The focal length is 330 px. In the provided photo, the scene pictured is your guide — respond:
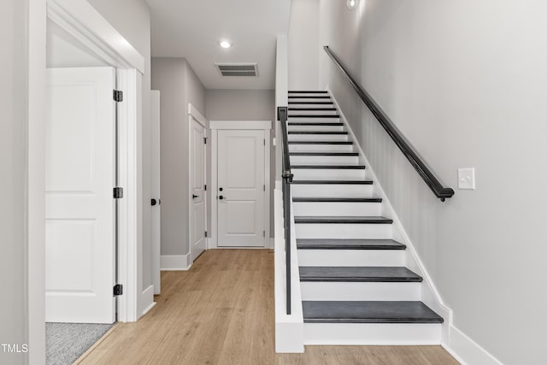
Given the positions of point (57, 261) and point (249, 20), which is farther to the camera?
point (249, 20)

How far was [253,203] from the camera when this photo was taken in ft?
18.1

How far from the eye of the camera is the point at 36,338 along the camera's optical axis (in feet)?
4.93

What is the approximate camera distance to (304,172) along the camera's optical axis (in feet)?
11.8

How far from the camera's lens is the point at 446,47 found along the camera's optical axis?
2047 mm

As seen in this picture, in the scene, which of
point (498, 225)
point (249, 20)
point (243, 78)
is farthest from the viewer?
point (243, 78)

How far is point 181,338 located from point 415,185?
1983mm

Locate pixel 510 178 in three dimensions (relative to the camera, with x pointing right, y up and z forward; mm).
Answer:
(1090, 20, 1538)

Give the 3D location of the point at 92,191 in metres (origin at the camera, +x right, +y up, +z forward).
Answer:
(-1.37, -0.07, 2.54)

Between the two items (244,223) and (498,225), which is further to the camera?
(244,223)

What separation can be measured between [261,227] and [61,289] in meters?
3.28

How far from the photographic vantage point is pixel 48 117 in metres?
2.58

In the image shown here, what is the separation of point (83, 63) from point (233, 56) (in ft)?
6.33

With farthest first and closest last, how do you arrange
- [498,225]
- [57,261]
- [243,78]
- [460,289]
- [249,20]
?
[243,78] > [249,20] > [57,261] > [460,289] > [498,225]

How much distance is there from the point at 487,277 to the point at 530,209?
452 millimetres

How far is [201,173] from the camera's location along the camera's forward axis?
515 cm

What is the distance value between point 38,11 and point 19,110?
474 mm

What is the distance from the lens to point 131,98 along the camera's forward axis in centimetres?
263

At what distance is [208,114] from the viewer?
5543 millimetres

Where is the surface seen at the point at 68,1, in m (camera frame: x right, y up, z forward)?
(-1.07, 0.94, 1.74)

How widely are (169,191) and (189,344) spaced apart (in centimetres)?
243

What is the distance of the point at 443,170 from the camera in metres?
2.08

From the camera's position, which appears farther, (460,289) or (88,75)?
(88,75)
